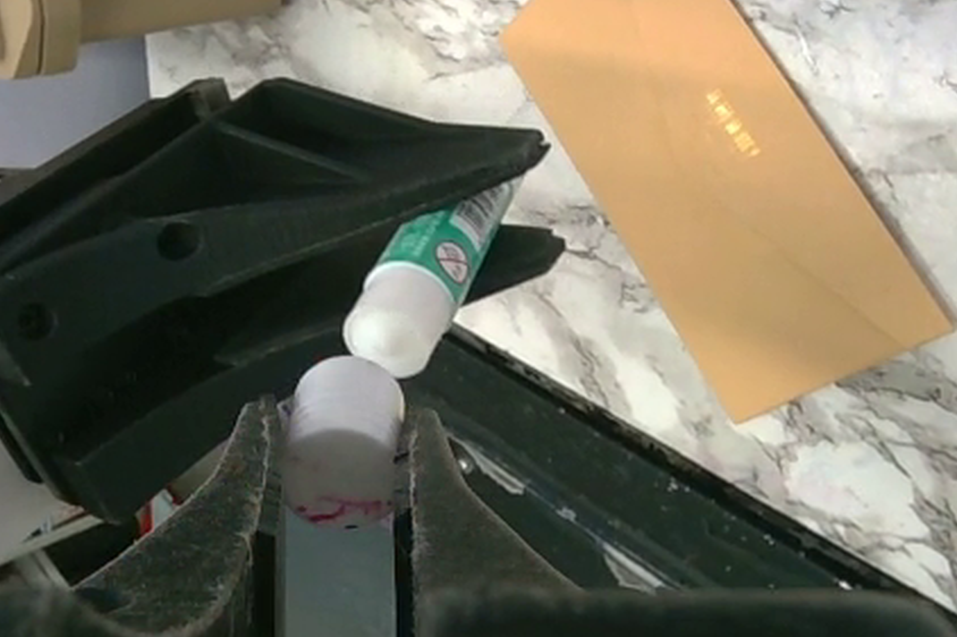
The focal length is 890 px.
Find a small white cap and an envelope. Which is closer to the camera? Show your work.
Small white cap: pixel (397, 325), depth ≈ 16.8 cm
Envelope: pixel (760, 245), depth ≈ 36.7 cm
Compare the depths: 16.8 < 36.7
Closer: small white cap
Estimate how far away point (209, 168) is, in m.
0.215
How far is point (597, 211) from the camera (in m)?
0.434
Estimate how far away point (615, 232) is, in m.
0.428
